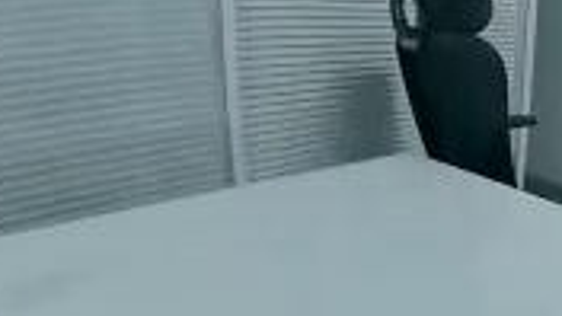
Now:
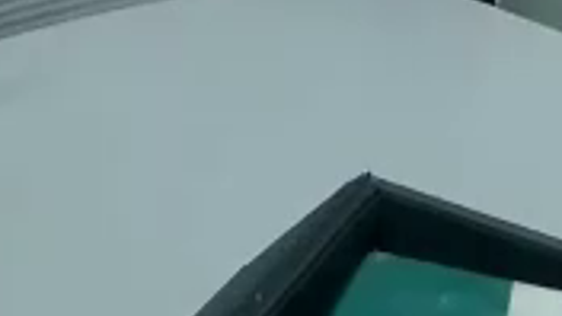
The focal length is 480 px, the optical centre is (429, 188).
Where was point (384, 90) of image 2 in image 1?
[412, 283]
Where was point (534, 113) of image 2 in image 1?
[543, 297]
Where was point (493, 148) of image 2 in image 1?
out of view
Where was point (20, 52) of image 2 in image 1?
[98, 235]
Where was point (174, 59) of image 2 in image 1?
[233, 252]
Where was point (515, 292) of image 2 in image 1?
out of view
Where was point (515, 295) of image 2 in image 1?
out of view
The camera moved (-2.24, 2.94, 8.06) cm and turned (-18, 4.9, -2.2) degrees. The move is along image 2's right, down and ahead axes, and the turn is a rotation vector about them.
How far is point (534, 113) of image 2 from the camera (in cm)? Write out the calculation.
In image 1: (543, 297)
Lens distortion: small
Corrected for the turn = (543, 297) rotated by (18, -4.9, 2.2) degrees = (497, 147)
Shift in x = 497 - 534 = -37 px
Pixels from centre = 497 - 429 = 68 px
Depth = (focal length · move right - pixels from centre · move ahead) / shift = (480 · (-2.24) - 68 · 8.06) / (-37) = (-1075.2 - 548.08) / (-37) = -1623.28 / (-37) = 43.9 cm
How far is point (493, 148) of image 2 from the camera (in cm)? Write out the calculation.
In image 1: out of view, so can't triangulate
Estimated depth ≈ 38.5 cm
